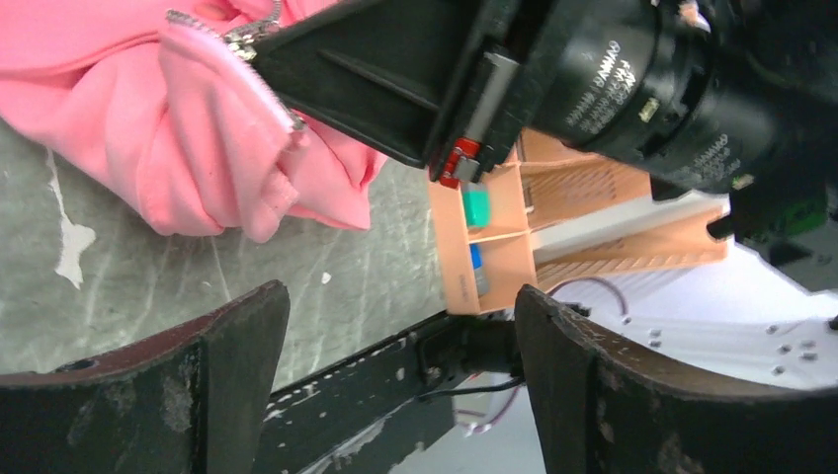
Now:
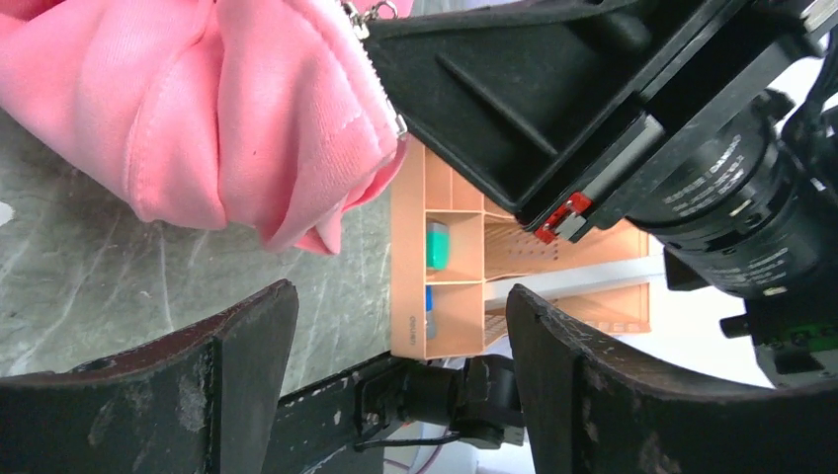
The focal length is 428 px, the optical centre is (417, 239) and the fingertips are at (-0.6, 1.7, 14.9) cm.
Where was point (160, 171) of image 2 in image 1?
[163, 198]
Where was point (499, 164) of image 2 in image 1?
[407, 126]
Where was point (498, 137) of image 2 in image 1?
[398, 104]
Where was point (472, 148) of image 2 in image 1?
[380, 119]
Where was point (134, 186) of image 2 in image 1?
[148, 212]
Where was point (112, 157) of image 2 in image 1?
[132, 193]
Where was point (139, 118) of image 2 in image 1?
[141, 162]
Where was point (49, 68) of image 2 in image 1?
[87, 130]
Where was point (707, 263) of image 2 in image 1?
[658, 168]
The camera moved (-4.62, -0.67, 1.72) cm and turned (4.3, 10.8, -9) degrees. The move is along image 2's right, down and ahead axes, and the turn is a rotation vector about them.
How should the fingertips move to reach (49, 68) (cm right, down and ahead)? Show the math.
In image 1: (87, 130)
Lens distortion: small
With the camera's turn undone = (87, 130) rotated by (-4.3, -10.8, 9) degrees = (-31, 82)
Disparity in x = -31 - 49 = -80 px
Pixels from centre = -31 - 417 = -448 px
Depth = (focal length * move right - pixels from centre * move ahead) / disparity = (428 * (-4.62) - (-448) * 1.72) / (-80) = (-1977.36 - (-770.56)) / (-80) = -1206.8 / (-80) = 15.1 cm
Right of the camera ~ -13.2 cm
Down from the camera ~ -6.1 cm
From the fingertips = (right, down, depth) - fingertips = (-13.2, -6.1, 15.1) - (-0.6, 1.7, 14.9) = (-12.6, -7.8, 0.2) cm
Would the fingertips close on that exact spot? no
